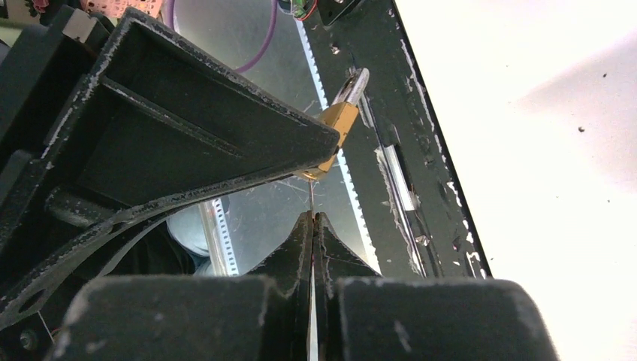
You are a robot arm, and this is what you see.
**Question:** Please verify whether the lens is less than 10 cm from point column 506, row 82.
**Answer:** no

